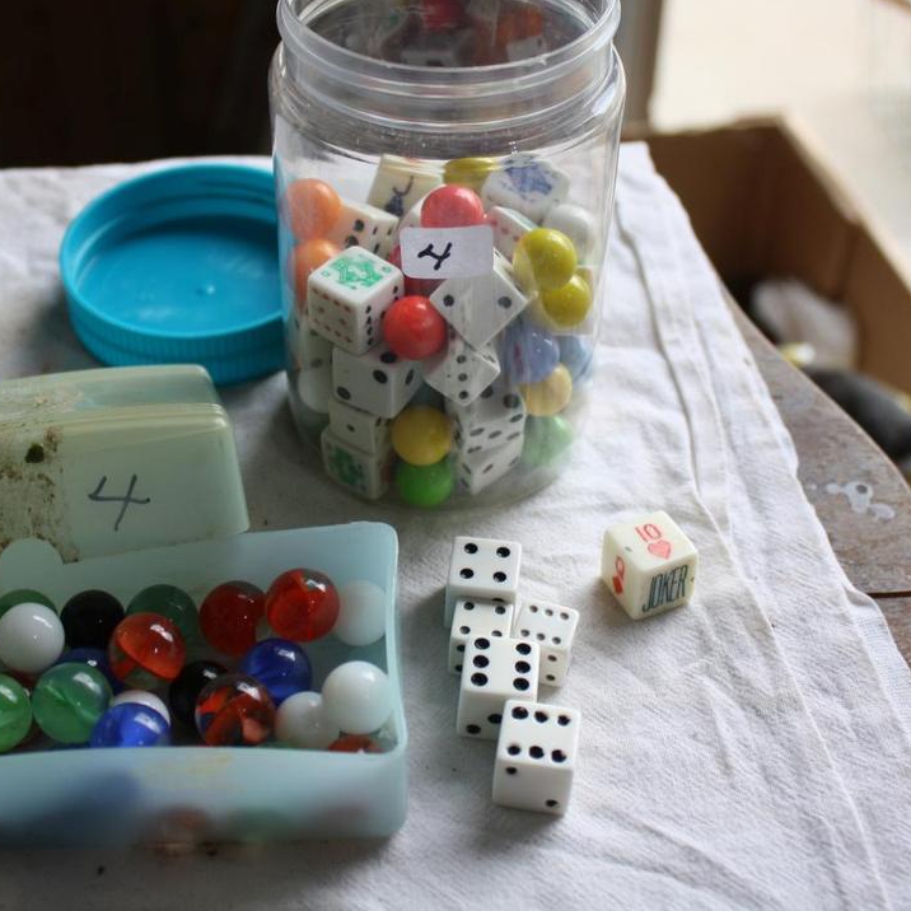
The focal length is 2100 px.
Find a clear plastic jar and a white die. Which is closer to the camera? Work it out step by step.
Clear plastic jar: at (435, 191), depth: about 46.9 cm
White die: at (536, 757), depth: about 42.3 cm
Depths: 42.3 < 46.9
Answer: white die
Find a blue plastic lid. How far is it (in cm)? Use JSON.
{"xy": [180, 270], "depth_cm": 56.0}
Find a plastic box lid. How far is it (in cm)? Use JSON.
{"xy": [13, 481], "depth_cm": 44.5}
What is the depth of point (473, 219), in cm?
46.7
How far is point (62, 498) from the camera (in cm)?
44.8
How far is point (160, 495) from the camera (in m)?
0.451
